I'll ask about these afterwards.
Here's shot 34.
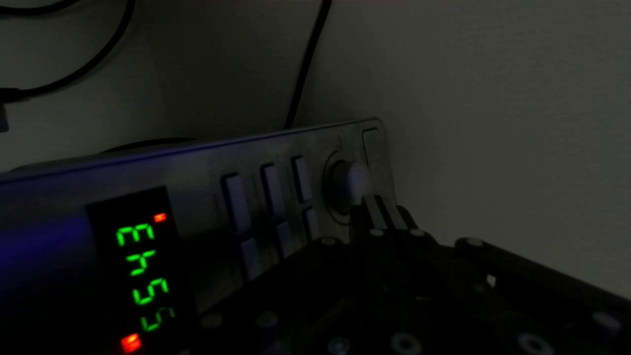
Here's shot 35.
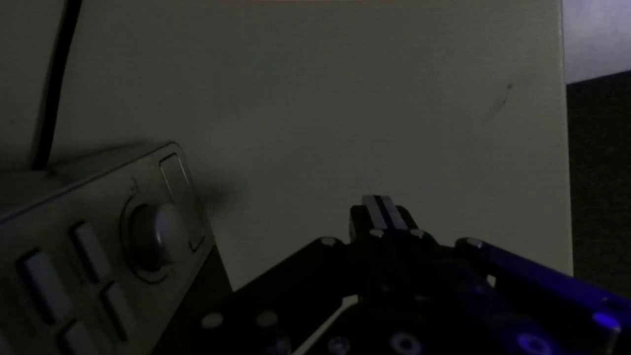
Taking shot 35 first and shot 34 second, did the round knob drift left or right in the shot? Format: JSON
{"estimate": "right"}
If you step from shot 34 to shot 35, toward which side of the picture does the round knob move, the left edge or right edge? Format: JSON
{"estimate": "left edge"}
